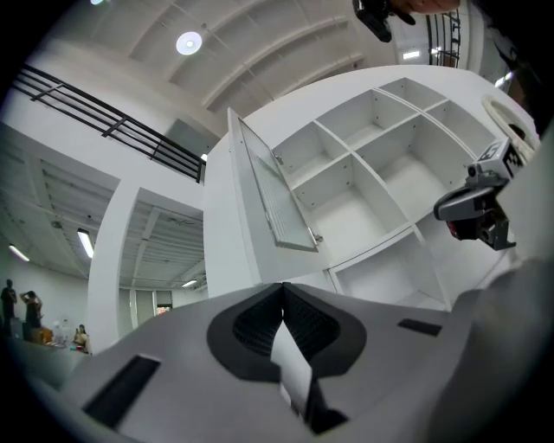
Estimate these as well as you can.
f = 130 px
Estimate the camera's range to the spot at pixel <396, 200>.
Around 29.6 centimetres.
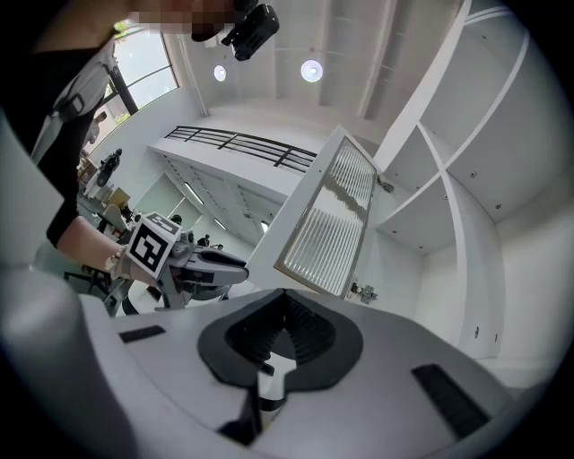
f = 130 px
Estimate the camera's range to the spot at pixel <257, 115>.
Around 319.9 centimetres.
